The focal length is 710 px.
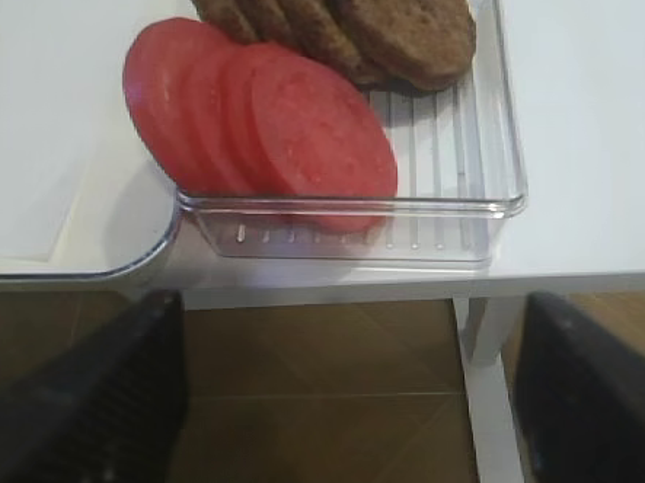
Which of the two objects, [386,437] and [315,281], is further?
[386,437]

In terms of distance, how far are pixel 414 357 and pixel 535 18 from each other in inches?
31.54

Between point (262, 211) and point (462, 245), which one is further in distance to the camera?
point (462, 245)

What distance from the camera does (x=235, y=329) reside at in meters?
1.172

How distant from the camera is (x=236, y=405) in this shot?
1109 millimetres

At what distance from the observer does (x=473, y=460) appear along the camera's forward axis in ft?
3.411

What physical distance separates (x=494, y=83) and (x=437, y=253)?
0.340 ft

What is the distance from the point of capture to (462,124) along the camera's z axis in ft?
1.124

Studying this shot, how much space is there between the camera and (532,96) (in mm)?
351

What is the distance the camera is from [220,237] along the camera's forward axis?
294 millimetres

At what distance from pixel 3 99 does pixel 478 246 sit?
24.5 cm

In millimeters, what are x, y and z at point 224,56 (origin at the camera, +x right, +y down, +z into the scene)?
(-40, -76, 289)

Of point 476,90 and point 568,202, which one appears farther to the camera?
point 476,90

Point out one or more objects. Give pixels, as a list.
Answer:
- tub (498, 104)

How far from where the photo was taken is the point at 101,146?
343 millimetres

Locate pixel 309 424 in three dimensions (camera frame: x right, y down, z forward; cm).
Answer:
(-1.9, 27.2, 108.6)

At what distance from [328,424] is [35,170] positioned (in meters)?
0.817

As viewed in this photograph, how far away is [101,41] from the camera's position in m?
0.383
